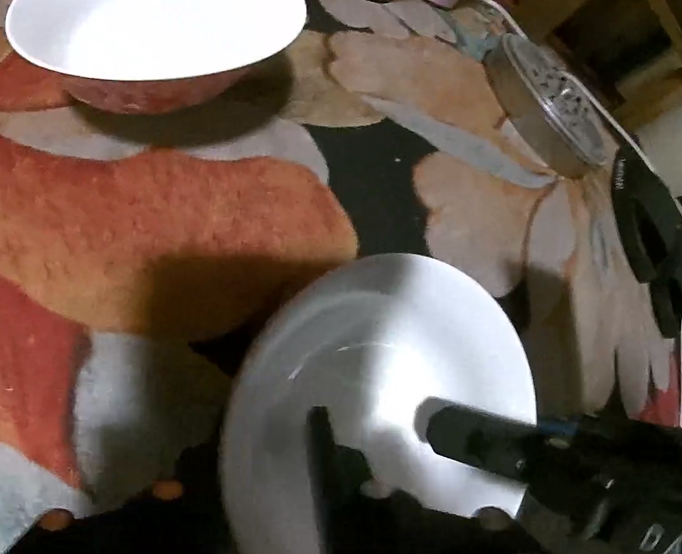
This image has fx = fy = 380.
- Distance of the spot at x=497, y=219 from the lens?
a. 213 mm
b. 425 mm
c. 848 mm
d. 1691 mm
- a.
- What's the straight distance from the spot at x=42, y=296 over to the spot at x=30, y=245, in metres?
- 0.020 m
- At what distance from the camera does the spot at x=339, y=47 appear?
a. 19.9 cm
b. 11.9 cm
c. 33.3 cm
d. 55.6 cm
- a.
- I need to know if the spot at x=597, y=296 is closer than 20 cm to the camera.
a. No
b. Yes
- a.
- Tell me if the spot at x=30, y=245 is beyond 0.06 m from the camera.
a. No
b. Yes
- b.
